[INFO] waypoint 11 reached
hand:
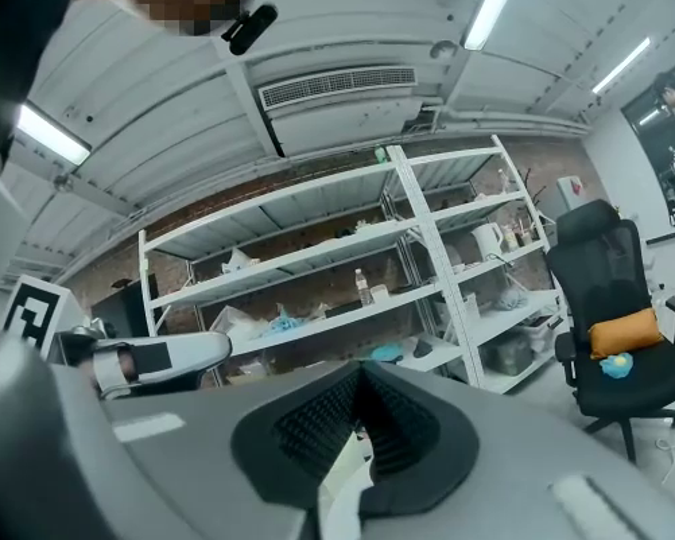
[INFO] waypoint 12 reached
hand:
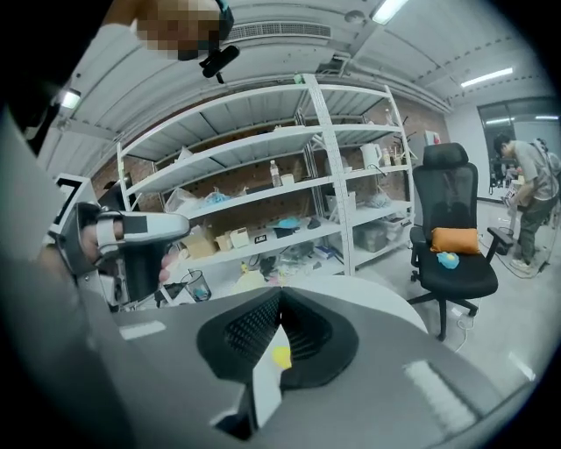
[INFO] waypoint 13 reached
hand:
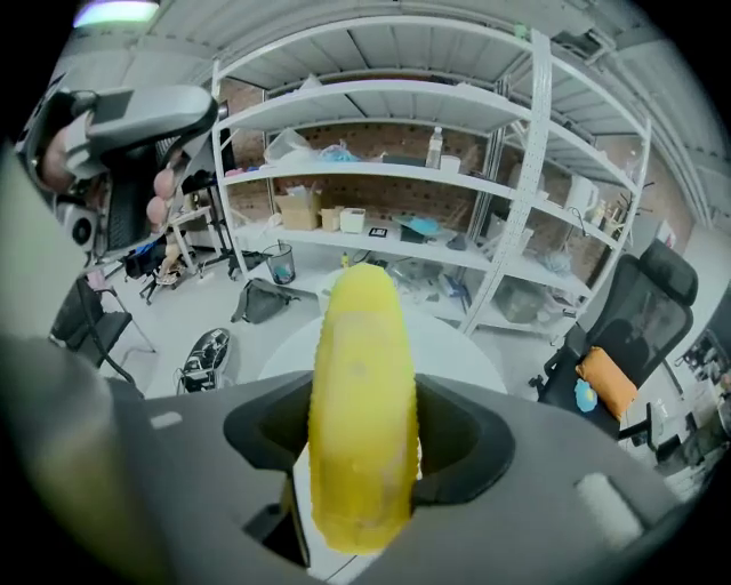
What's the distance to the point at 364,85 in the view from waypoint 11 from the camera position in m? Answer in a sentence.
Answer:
The distance between the lens and the point at 364,85 in the view from waypoint 11 is 1.21 metres.
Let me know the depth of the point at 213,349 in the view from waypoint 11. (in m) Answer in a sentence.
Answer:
The point at 213,349 in the view from waypoint 11 sits 0.14 metres from the camera.
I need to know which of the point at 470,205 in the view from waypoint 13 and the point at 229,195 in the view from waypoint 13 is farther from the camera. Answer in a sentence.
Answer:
Of the two, the point at 470,205 in the view from waypoint 13 and the point at 229,195 in the view from waypoint 13, the farther is the point at 229,195 in the view from waypoint 13.
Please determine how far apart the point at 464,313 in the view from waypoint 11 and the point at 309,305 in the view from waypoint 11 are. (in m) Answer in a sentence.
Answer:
The distance from the point at 464,313 in the view from waypoint 11 to the point at 309,305 in the view from waypoint 11 is 1.20 metres.
